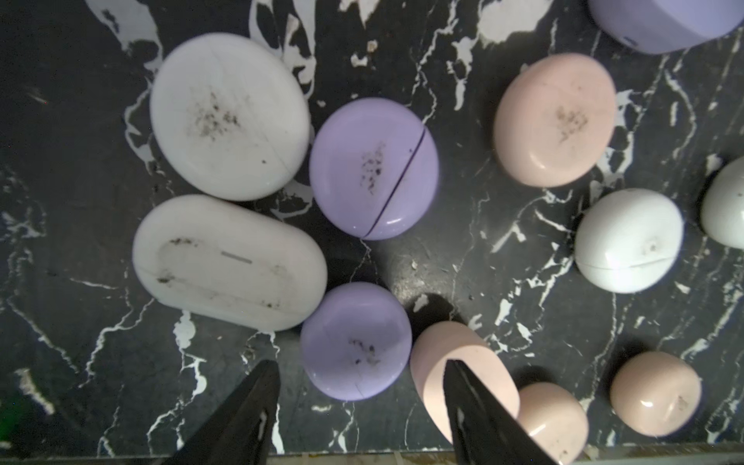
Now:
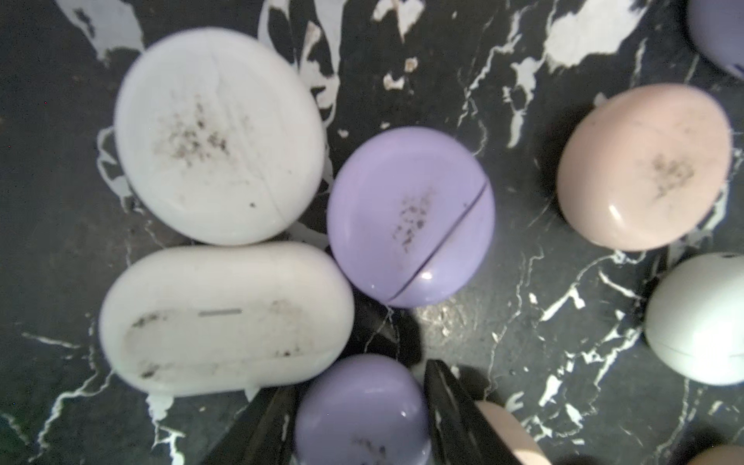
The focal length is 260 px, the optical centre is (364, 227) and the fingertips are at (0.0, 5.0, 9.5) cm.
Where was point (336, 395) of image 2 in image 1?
[332, 311]
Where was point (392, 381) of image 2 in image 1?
[376, 298]
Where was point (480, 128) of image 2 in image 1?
[430, 95]
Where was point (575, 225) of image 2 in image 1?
[509, 170]
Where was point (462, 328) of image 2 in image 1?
[428, 261]
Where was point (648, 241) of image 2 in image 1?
[563, 177]
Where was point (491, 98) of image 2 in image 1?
[438, 70]
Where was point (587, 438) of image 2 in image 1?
[536, 351]
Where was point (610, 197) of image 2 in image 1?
[528, 143]
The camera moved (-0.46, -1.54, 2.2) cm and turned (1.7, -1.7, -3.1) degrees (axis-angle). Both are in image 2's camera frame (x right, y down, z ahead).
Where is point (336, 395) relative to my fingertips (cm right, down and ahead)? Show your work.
Same point in image 1: (332, 311)
Lens distortion: small
Corrected for the turn = (332, 311) rotated by (-1.7, 1.7, 3.1) degrees = (335, 318)
Disparity in y = 318 − 395 = -77 px
Pixels from centre = 318 − 227 = 91 px
Depth = (focal length × move down − pixels from centre × move ahead) ÷ disparity = (260 × (-1.54) − 91 × 2.2) ÷ (-77) = (-400.4 − 200.2) ÷ (-77) = -600.6 ÷ (-77) = 7.8 cm
Right of the camera ≈ -0.8 cm
Down from the camera ≈ 4.7 cm
Offset = (right, down, depth) − fingertips = (-0.8, 4.7, 7.8) − (0.0, 5.0, 9.5) = (-0.8, -0.3, -1.7) cm
Between the fingers? maybe
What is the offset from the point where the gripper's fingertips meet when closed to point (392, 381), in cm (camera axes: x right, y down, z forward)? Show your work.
Same point in image 1: (376, 298)
Lens distortion: small
Corrected for the turn = (376, 298) rotated by (-1.7, 1.7, 3.1) degrees = (380, 307)
Disparity in y = 307 − 381 = -74 px
Pixels from centre = 307 − 227 = 80 px
Depth = (focal length × move down − pixels from centre × move ahead) ÷ disparity = (260 × (-1.54) − 80 × 2.2) ÷ (-74) = (-400.4 − 176) ÷ (-74) = -576.4 ÷ (-74) = 7.8 cm
Right of the camera ≈ 0.8 cm
Down from the camera ≈ 4.3 cm
Offset = (right, down, depth) − fingertips = (0.8, 4.3, 7.8) − (0.0, 5.0, 9.5) = (0.8, -0.7, -1.7) cm
Between the fingers? maybe
